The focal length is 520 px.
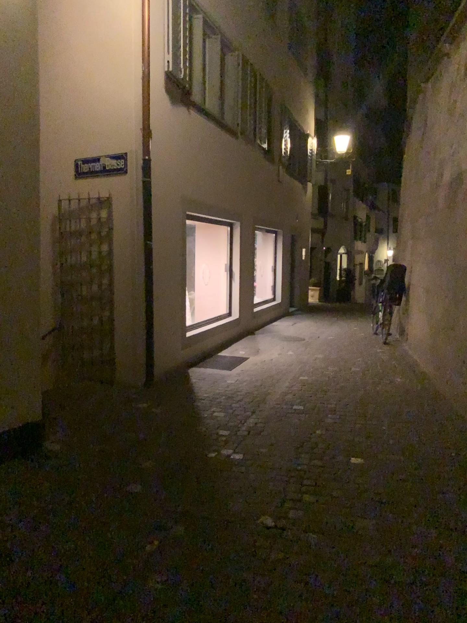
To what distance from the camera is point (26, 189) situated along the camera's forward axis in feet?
12.2

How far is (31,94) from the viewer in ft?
12.1

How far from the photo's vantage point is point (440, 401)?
197 inches

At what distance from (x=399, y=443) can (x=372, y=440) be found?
20 cm

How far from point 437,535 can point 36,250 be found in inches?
130

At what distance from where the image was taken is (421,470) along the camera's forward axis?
363 cm

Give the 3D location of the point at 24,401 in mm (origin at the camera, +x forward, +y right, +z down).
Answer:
(3898, -1564, 727)

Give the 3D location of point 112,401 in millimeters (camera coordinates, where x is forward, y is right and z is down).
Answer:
(4883, -1135, 911)

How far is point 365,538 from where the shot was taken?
2811 millimetres

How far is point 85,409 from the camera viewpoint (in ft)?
15.3

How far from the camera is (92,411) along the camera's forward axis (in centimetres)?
463

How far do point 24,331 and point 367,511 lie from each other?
2.66 m

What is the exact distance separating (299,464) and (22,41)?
11.7ft

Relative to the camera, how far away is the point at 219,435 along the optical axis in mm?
4352

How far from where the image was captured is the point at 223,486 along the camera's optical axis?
11.3 ft

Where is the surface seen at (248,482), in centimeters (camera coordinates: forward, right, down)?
(353, 11, 120)
